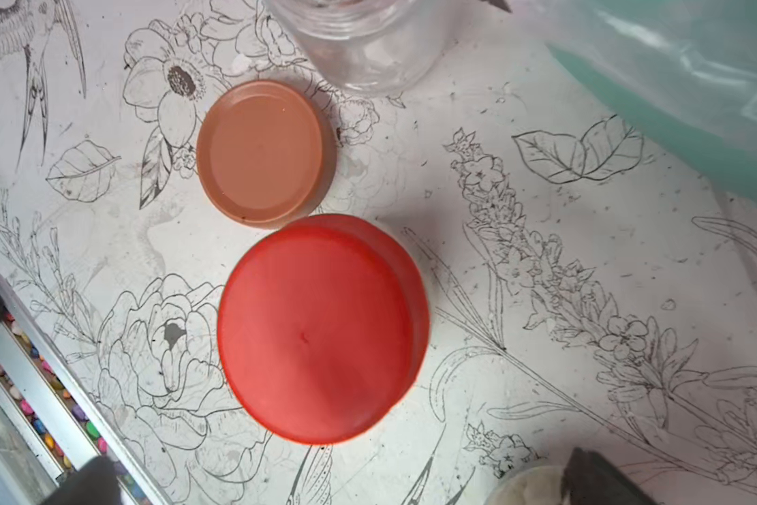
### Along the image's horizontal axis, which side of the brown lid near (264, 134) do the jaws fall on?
Right

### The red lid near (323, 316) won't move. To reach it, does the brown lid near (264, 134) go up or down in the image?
Down

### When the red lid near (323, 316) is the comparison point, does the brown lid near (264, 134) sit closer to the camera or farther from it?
Farther

